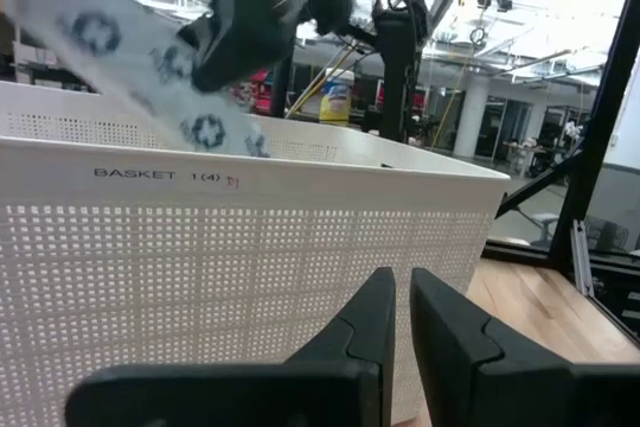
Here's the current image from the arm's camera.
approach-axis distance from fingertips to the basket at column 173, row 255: 4.4 cm
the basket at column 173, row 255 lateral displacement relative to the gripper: left by 9.0 cm
